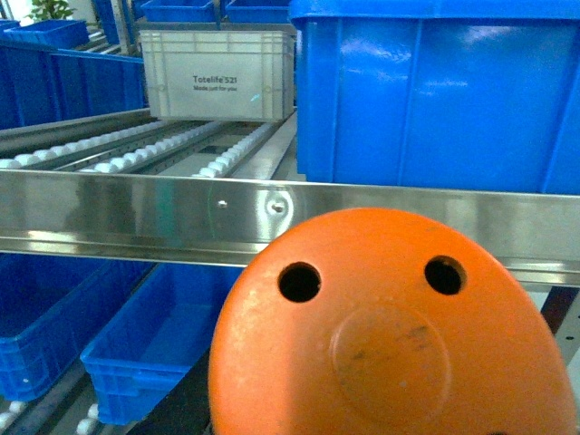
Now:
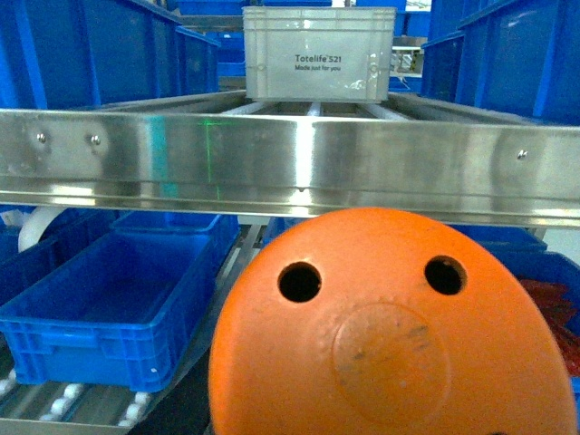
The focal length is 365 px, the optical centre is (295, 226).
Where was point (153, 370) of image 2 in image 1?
[25, 380]
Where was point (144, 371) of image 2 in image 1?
[15, 381]
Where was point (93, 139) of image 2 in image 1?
out of view
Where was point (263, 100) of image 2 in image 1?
[166, 118]
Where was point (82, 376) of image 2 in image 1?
out of view
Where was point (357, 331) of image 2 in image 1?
moved
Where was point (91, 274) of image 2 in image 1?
[1, 284]
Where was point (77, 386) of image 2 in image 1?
out of view
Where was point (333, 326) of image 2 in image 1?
moved
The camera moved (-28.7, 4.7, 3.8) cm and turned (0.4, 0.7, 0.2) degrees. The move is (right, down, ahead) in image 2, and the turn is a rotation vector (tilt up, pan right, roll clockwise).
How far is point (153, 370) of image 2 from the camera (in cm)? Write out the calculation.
Same point in image 1: (25, 380)
Lens distortion: small
Without the rotation = (25, 380) rotated by (-0.4, -0.7, -0.2) degrees = (18, 385)
Disparity in x = 18 − 153 = -135 px
Pixels from centre = 18 − 295 = -277 px
Depth = (focal length × move right − pixels from centre × move ahead) / disparity = (365 × (-28.7) − (-277) × 3.8) / (-135) = (-10475.5 − (-1052.6)) / (-135) = -9422.9 / (-135) = 69.8 cm
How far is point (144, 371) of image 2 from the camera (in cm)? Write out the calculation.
Same point in image 1: (15, 381)
Lens distortion: small
Without the rotation = (15, 381) rotated by (-0.4, -0.7, -0.2) degrees = (8, 387)
Disparity in x = 8 − 144 = -136 px
Pixels from centre = 8 − 295 = -287 px
Depth = (focal length × move right − pixels from centre × move ahead) / disparity = (365 × (-28.7) − (-287) × 3.8) / (-136) = (-10475.5 − (-1090.6)) / (-136) = -9384.9 / (-136) = 69.0 cm
